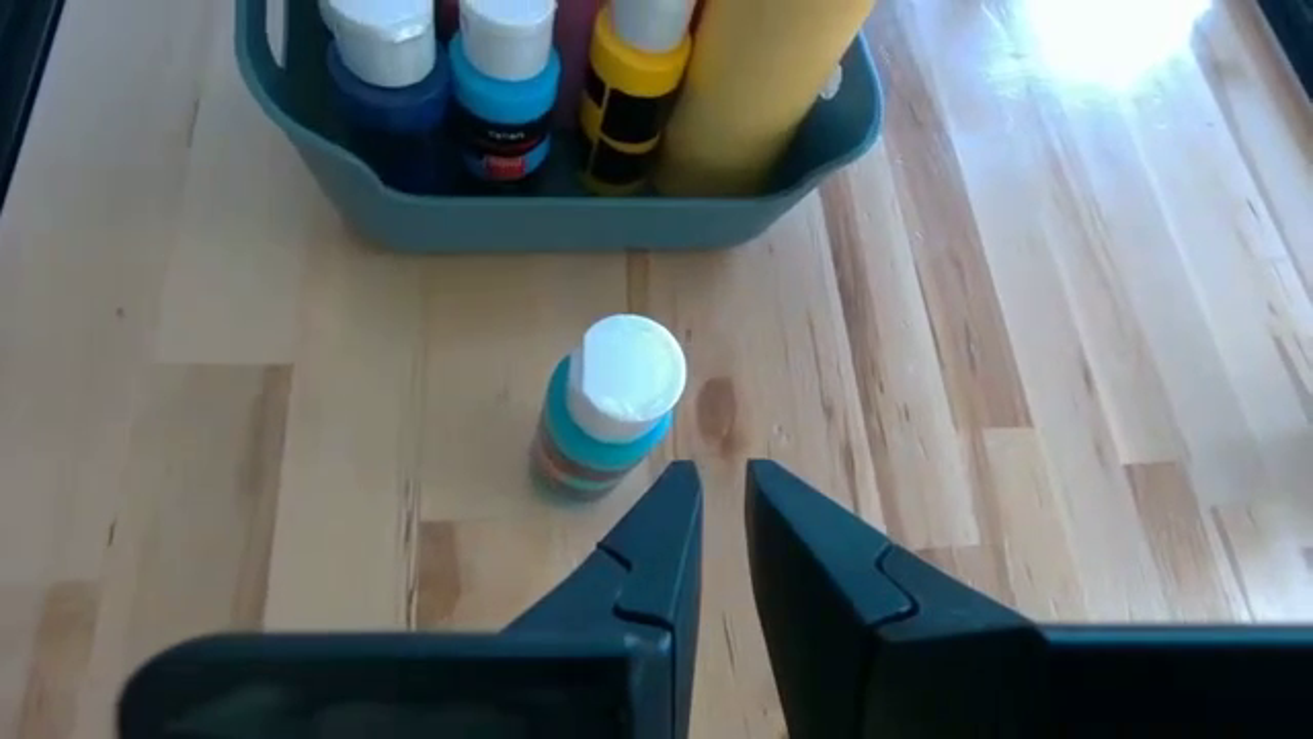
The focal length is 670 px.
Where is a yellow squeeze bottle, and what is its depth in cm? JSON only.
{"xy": [772, 44], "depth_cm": 20.4}
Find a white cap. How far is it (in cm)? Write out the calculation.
Pixel: (626, 360)
Endpoints: (578, 425), (665, 330)
Size in pixels = √((665 − 578)² + (425 − 330)²) = 129 px
Actual size ≈ 3.1 cm
Depth = focal length × actual size / size in pixels = 670 × 3.1 / 129 = 16.1 cm
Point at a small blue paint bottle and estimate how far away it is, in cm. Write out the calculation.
Pixel: (503, 58)
Endpoints: (456, 94), (554, 94)
Size in pixels = 554 − 456 = 98 px
Actual size ≈ 3.2 cm
Depth = focal length × actual size / size in pixels = 670 × 3.2 / 98 = 21.9 cm
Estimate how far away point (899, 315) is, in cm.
30.7
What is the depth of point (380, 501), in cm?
22.3
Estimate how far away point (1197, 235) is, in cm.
38.4
